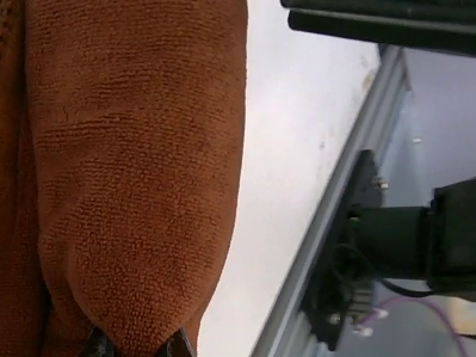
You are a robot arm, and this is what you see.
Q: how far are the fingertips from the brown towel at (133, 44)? 8.3 centimetres
